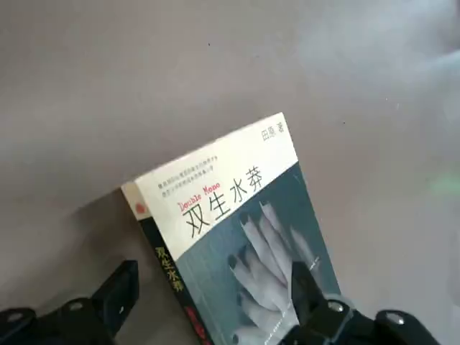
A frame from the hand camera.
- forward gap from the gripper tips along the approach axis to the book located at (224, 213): 36 mm.
